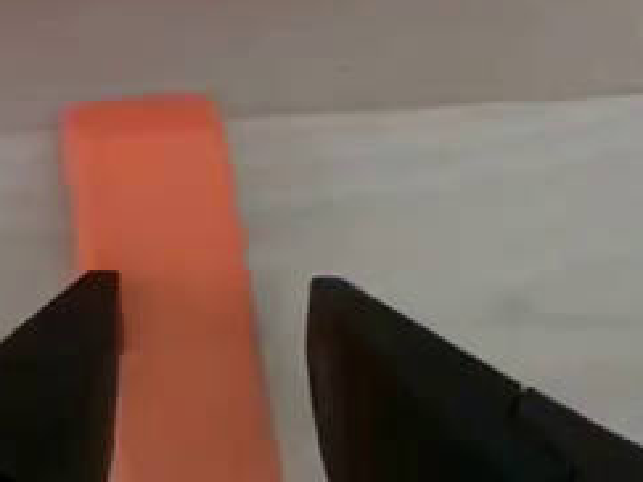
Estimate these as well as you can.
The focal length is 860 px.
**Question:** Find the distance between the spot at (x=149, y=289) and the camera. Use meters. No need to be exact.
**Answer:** 0.11 meters.

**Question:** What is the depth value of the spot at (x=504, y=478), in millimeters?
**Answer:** 66 millimeters.

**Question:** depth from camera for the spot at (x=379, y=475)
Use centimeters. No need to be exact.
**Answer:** 9 centimeters.

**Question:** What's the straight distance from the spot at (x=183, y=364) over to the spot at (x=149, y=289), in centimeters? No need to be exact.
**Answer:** 1 centimeter.

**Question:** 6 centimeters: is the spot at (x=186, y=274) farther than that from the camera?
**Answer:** Yes.

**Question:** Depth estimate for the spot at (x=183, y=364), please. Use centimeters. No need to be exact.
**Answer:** 11 centimeters.

